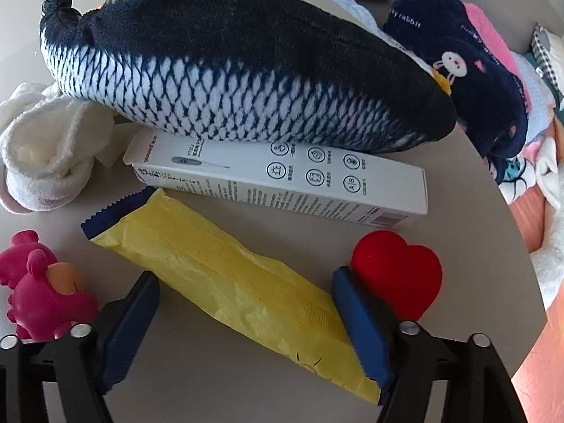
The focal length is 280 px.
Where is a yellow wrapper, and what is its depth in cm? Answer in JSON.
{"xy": [228, 278], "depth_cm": 10.1}
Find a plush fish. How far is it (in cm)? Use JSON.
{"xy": [246, 80], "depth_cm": 8.2}
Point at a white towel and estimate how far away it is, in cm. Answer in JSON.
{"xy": [39, 152], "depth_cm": 7.5}
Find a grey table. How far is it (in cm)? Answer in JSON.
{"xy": [228, 403], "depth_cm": 10.1}
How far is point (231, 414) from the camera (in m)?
0.099
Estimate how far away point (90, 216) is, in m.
0.129
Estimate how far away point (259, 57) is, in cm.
7.8
